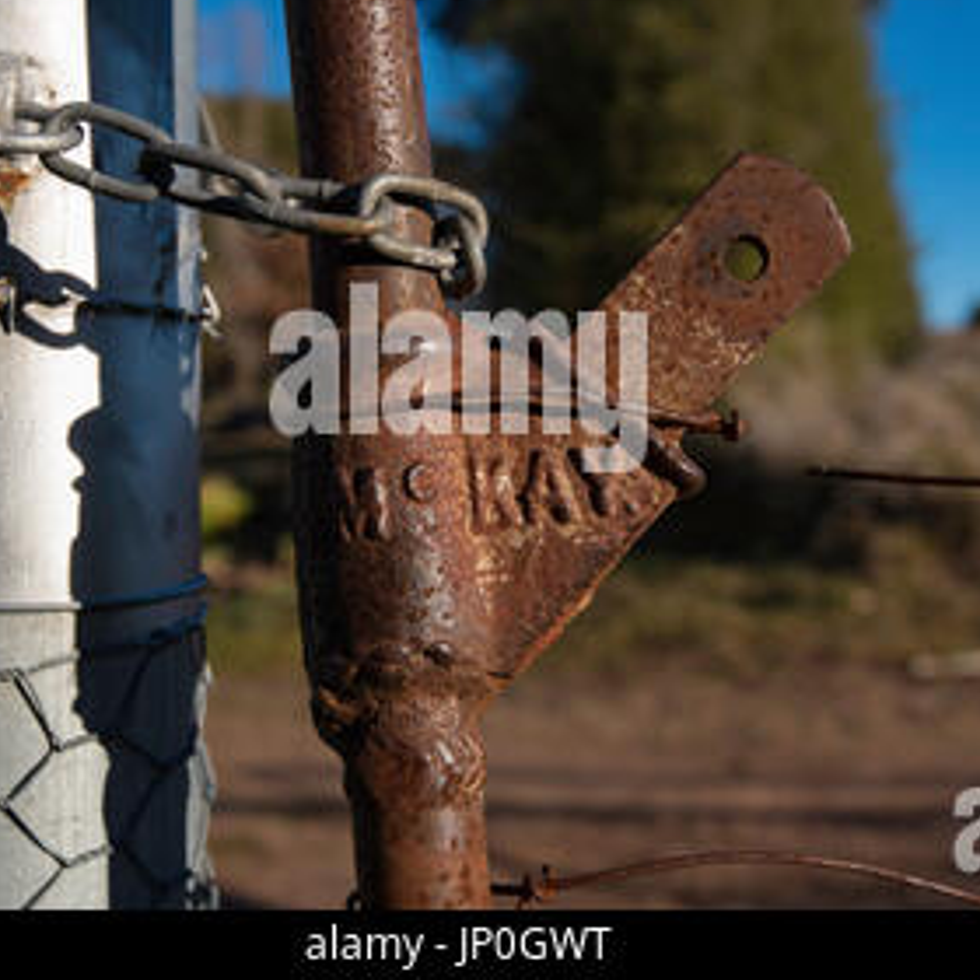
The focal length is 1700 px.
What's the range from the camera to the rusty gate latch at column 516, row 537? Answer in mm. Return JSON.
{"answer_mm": 398}
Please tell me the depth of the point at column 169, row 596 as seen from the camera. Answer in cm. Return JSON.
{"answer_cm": 42.5}
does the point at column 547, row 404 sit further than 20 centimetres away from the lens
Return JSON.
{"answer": true}
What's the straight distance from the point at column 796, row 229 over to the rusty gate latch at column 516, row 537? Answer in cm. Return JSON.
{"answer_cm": 10.1}
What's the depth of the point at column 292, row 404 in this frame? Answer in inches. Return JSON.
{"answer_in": 15.3}
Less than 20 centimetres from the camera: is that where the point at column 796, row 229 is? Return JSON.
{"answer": false}
